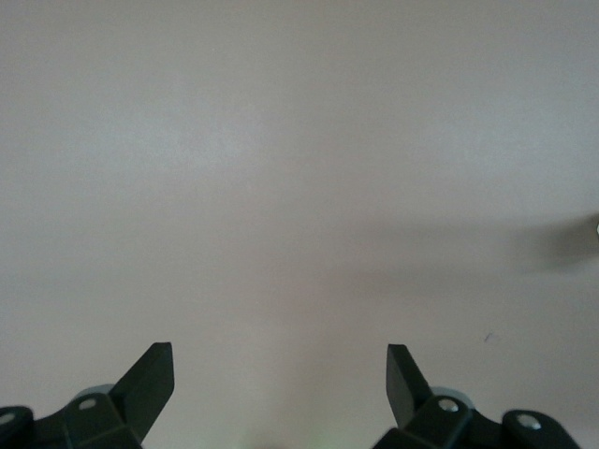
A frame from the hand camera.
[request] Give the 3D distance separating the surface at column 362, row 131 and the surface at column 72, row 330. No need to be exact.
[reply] 617 millimetres
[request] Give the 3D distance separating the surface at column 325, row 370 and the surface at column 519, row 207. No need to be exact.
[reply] 445 millimetres
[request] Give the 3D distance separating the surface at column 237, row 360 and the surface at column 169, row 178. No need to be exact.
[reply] 343 millimetres
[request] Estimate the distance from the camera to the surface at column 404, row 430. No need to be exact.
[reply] 92 millimetres
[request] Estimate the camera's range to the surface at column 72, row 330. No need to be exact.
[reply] 643 millimetres
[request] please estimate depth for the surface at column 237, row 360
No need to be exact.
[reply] 652 millimetres
